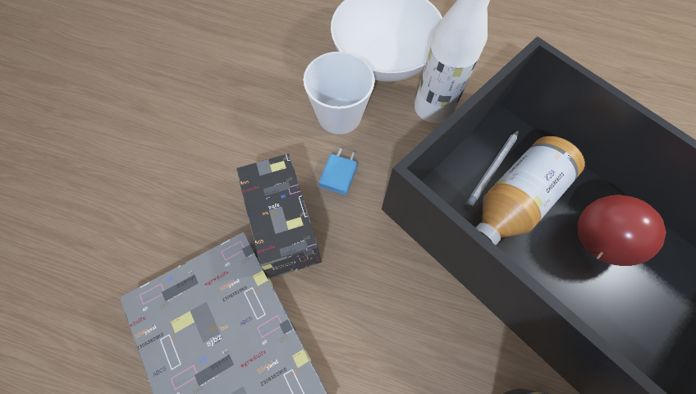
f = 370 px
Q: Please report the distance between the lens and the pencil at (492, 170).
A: 50.5 centimetres
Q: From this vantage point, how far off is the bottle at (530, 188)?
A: 43.1 centimetres
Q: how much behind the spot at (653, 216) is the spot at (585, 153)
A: 10.1 centimetres
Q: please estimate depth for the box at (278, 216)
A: 41.1 centimetres
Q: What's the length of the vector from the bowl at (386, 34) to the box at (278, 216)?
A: 37.2 centimetres
